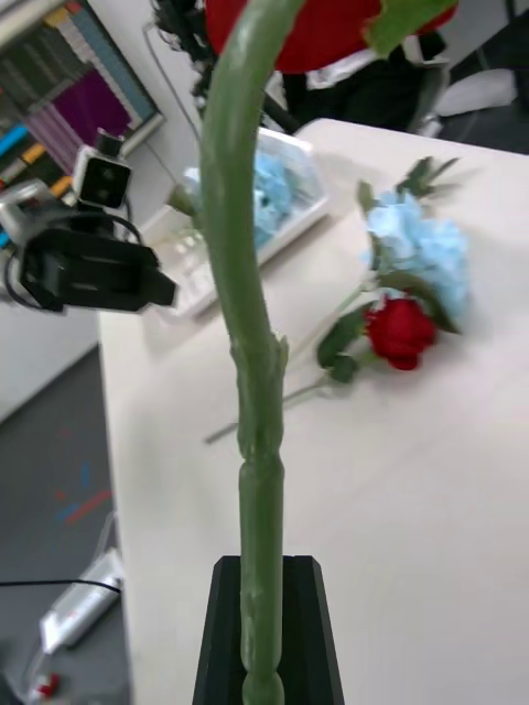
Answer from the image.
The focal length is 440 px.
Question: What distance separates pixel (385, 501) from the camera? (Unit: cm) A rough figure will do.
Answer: approx. 39 cm

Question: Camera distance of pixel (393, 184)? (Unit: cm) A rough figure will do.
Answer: approx. 70 cm

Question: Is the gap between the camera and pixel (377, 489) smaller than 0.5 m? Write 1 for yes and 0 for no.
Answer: 1

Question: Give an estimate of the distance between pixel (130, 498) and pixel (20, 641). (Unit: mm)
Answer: approx. 1461 mm

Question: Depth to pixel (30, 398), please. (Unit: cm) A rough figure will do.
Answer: approx. 274 cm

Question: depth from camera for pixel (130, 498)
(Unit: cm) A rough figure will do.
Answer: approx. 58 cm

